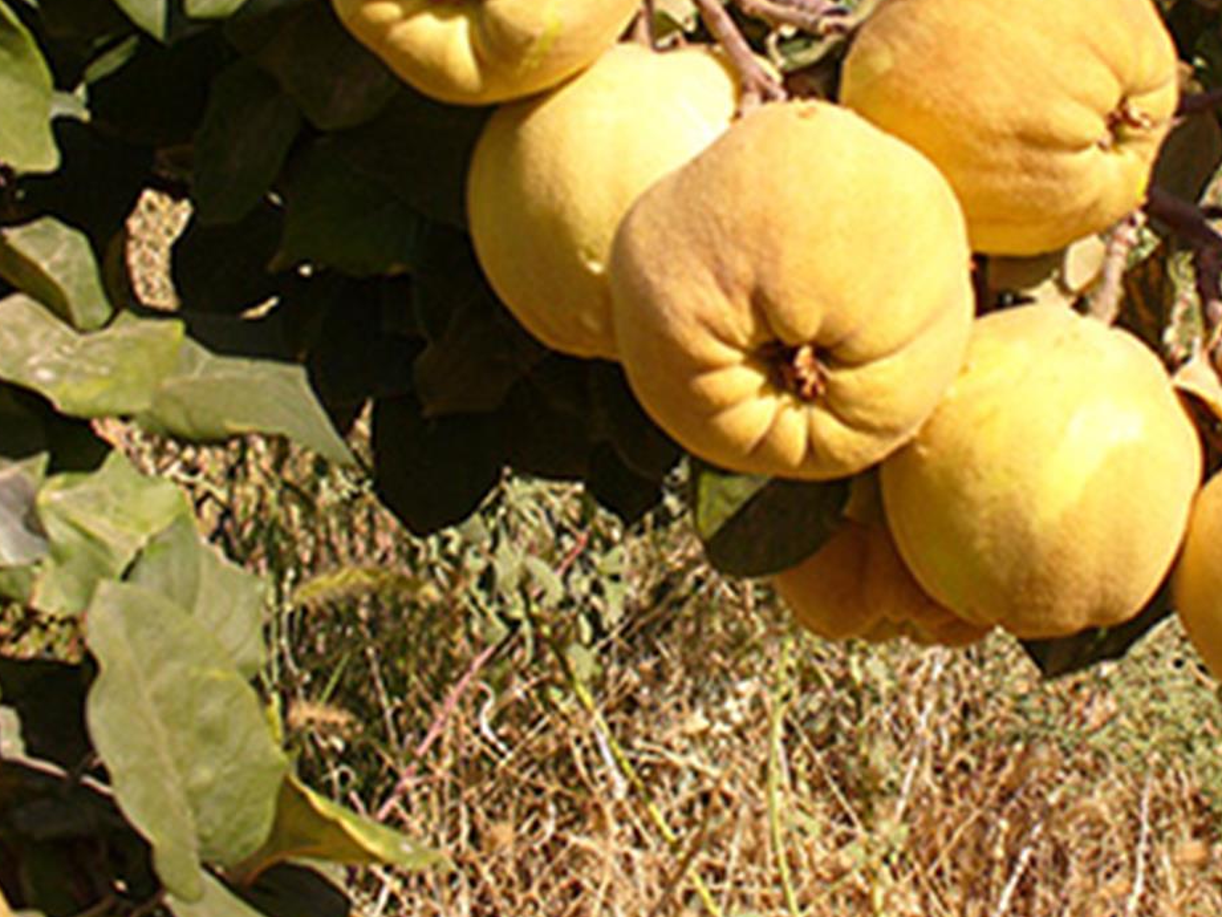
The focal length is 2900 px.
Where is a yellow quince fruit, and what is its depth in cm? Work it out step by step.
Position in the image: (791, 295)
Edge pixels: (710, 461), (876, 129)
Size in pixels = √((876 - 710)² + (461 - 129)²) = 371 px
True size ≈ 8.3 cm
Distance = focal length × true size / size in pixels = 2900 × 8.3 / 371 = 64.9 cm
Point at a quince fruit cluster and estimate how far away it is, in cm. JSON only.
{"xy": [848, 234], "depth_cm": 64.2}
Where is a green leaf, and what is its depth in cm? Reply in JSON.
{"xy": [178, 737], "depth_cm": 68.5}
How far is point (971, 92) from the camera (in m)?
0.67
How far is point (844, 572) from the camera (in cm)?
76.4
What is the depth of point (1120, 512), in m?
0.68
